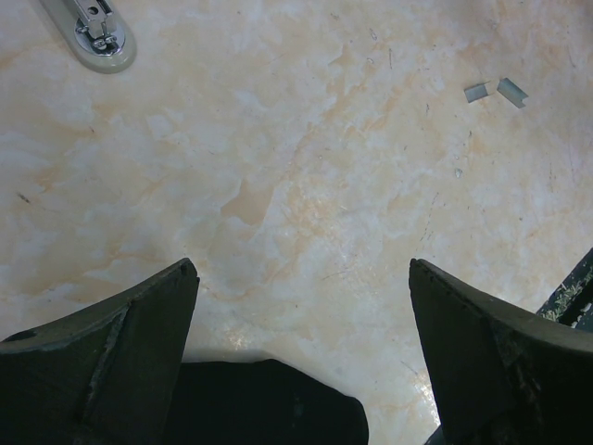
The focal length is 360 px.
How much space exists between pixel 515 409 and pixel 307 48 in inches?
11.10

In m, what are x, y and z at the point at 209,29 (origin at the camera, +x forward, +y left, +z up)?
(0.261, 0.066, 0.141)

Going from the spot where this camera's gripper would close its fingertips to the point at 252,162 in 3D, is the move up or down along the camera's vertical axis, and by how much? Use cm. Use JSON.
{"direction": "up", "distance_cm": 6.3}

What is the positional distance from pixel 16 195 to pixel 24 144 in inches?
1.21

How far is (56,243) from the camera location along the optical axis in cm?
21.4

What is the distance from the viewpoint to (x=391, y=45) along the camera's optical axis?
320 mm

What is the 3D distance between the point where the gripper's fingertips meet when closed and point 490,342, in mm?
79

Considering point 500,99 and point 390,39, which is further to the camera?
point 500,99

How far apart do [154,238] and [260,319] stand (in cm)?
9.1

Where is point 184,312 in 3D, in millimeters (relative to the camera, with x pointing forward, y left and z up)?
(134, 43, -33)

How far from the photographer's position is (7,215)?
206 mm

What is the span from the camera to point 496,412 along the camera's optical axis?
81 mm

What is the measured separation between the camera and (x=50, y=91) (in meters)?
0.220

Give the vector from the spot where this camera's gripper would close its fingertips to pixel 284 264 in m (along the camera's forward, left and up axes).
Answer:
(0.117, 0.013, -0.011)

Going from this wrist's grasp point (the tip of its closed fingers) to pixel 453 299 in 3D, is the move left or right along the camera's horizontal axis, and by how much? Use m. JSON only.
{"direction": "right", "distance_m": 0.043}

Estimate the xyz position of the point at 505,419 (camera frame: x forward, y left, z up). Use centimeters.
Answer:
(7.7, -4.4, -4.2)

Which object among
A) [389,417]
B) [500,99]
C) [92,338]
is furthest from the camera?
[500,99]

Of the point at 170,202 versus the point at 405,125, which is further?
the point at 405,125

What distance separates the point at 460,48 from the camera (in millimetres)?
351

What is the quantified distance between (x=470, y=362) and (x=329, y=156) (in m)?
0.214

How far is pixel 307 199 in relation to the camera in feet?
0.909

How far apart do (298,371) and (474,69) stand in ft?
1.074

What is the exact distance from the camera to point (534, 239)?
36.6 cm

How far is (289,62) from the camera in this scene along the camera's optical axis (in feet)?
0.925

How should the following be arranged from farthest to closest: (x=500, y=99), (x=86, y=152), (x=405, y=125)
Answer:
1. (x=500, y=99)
2. (x=405, y=125)
3. (x=86, y=152)

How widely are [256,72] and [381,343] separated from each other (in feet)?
0.761

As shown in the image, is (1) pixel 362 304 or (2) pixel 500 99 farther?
(2) pixel 500 99
